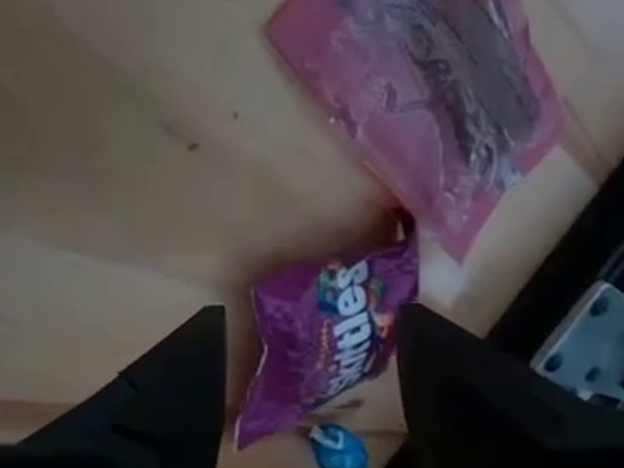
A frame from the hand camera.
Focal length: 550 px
[INFO] depth margin the point at (521,206) over the purple packet at (334,342) (millimeters): 47
[INFO] the point at (17,179) z-depth (millimeters): 108
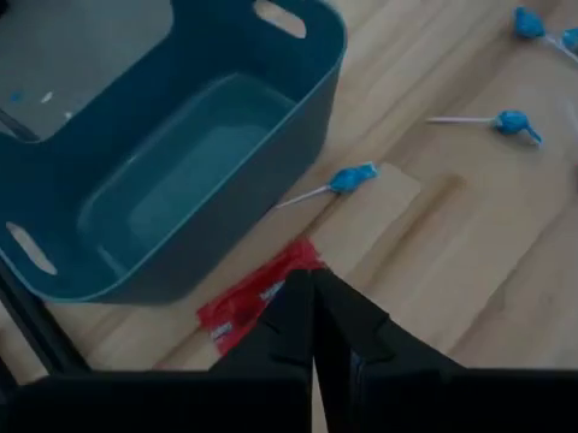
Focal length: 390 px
[INFO] depth margin the point at (71,98) over the point at (108,193) (millimeters): 1209
[INFO] the point at (43,331) z-depth (millimeters): 316
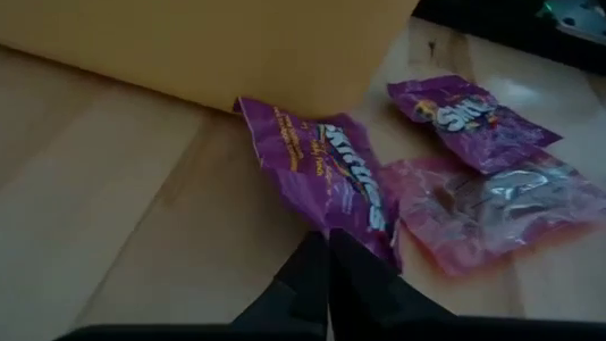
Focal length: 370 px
[INFO] depth margin the point at (398,69) over the purple packet at (327,172) (millimeters): 98
[INFO] the point at (127,256) z-depth (millimeters): 110
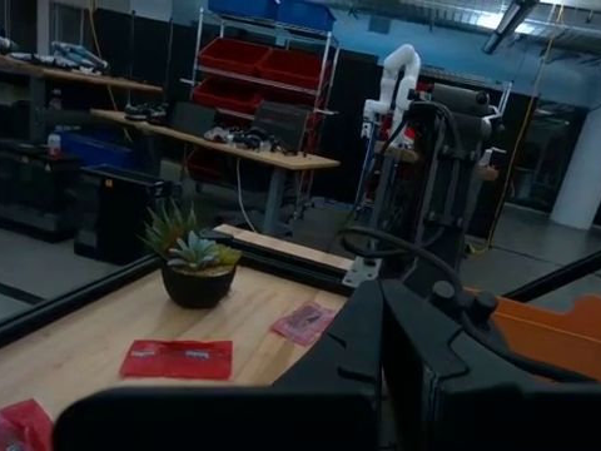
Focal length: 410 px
[INFO] depth margin the point at (306,80) over the red packet at (177,358) (millimeters): 2865
[INFO] the point at (41,263) z-depth (millimeters): 2292
